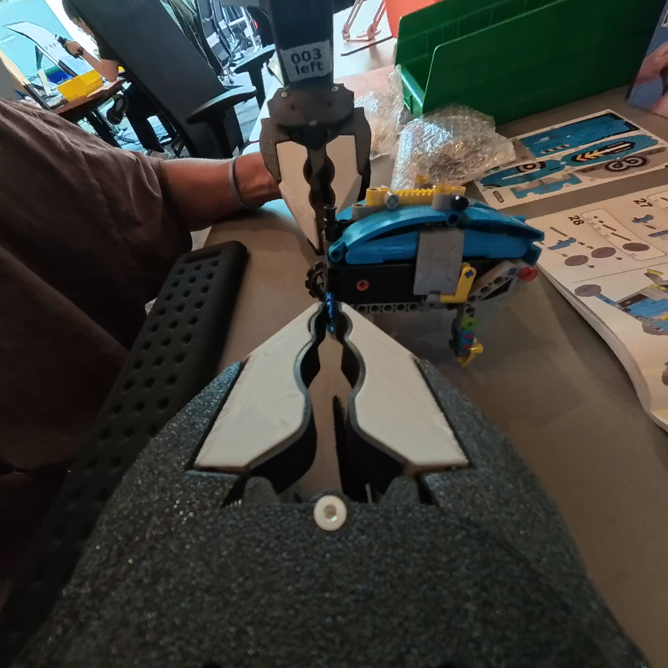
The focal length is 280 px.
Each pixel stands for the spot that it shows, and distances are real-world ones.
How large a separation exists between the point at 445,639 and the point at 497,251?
0.518ft

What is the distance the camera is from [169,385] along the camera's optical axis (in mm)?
240

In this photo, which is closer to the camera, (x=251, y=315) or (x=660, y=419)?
(x=660, y=419)

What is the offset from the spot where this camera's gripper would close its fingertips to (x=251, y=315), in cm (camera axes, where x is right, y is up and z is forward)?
(-8.5, 0.5, 14.2)

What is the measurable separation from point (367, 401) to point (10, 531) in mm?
325

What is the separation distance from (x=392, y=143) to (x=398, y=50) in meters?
0.202

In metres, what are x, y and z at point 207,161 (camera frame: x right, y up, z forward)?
(-0.179, 0.245, 0.398)

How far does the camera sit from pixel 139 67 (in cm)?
87.5

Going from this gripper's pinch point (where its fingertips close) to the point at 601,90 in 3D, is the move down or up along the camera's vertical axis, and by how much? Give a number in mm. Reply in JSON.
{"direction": "up", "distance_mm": 285}

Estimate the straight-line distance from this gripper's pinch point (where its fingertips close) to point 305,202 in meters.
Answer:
0.102

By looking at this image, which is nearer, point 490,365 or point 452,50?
point 490,365

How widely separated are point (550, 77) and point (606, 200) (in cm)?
20.0

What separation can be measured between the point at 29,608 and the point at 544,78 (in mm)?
655

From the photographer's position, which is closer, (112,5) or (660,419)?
(660,419)

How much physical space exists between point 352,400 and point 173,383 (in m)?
0.222

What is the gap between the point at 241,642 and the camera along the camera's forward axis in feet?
0.125

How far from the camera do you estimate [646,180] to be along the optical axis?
9.91 inches

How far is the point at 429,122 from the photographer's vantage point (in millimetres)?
332

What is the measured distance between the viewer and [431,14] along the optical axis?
418 millimetres

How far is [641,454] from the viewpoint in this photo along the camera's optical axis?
14.9 cm

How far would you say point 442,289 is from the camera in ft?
0.510

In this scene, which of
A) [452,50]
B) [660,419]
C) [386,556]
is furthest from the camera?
[452,50]

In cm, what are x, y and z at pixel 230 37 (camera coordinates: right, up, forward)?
(-147.5, 424.5, 400.6)

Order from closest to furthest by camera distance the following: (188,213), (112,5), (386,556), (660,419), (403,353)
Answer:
(386,556) < (403,353) < (660,419) < (188,213) < (112,5)

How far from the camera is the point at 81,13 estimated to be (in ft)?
2.513

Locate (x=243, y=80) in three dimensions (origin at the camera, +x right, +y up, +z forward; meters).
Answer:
(-1.124, 3.133, 3.464)

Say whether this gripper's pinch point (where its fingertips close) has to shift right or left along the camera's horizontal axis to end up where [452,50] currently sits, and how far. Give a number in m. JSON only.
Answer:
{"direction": "right", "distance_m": 0.129}
